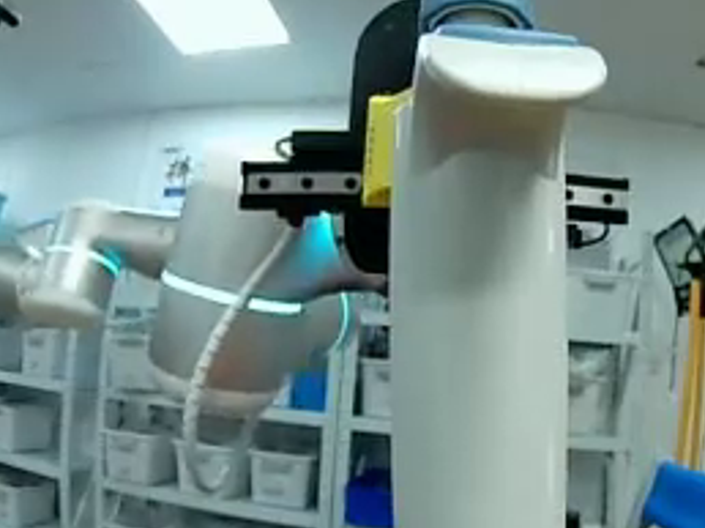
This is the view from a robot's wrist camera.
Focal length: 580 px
Question: Between the surface at 627,428 and the surface at 668,258, what's the distance? Give it in meters.
Answer: 0.78

Question: At what distance from the camera does the surface at 668,258 appear? Give it in meters.
Answer: 2.20

Question: How far from the camera would you say the surface at 189,526 is? Give it in meters.
Answer: 2.47

Question: Nearer to camera: the surface at 154,400, or the surface at 116,187?
Answer: surface at 154,400

Question: Depth to the surface at 127,157, please. Give it in meters.
Answer: 3.44

Question: I'm checking: the surface at 627,428 further than 5 m from the camera?
Answer: no

Question: distance camera the surface at 605,12
Give it in meters.
Answer: 2.06

